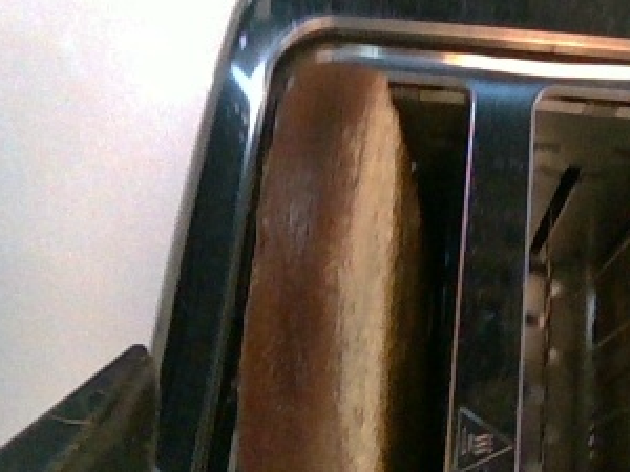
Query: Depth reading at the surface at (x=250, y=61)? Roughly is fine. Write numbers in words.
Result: Twenty-two centimetres
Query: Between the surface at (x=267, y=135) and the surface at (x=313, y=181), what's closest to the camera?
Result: The surface at (x=313, y=181)
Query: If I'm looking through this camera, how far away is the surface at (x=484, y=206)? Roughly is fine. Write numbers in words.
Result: Twenty centimetres
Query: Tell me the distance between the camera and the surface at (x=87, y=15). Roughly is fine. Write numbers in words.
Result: Forty-six centimetres
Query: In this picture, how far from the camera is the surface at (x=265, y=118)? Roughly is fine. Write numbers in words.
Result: Twenty-one centimetres
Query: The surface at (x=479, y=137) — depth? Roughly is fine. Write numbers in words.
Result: Twenty-one centimetres
